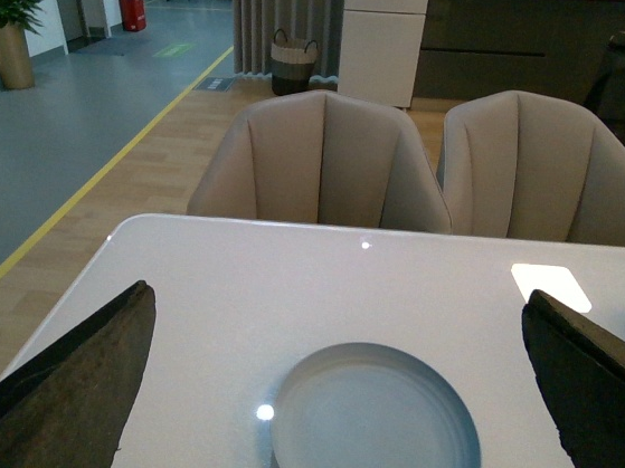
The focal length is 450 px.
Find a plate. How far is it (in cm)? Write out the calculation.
Position in the image: (375, 406)
Edges: (274, 405), (464, 405)
Apparent size = 464 - 274 = 190 px
Physical size ≈ 19.4 cm
Distance from the camera = focal length × physical size / apparent size = 450 × 19.4 / 190 = 45.9 cm
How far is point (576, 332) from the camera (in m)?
0.08
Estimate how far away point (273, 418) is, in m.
0.44
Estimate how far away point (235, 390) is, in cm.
47.4
